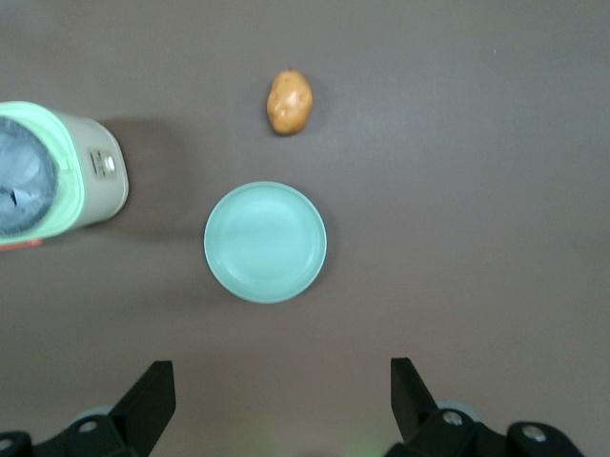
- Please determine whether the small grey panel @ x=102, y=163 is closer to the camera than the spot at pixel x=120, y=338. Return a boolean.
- True
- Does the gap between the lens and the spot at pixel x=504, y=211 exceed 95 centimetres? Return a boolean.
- False
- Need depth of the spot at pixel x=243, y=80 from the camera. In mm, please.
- Roughly 580 millimetres
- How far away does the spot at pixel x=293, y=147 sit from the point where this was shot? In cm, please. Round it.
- Roughly 60 centimetres
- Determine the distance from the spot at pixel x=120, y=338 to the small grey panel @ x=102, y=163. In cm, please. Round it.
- Roughly 32 centimetres
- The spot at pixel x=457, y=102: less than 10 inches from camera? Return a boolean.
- False
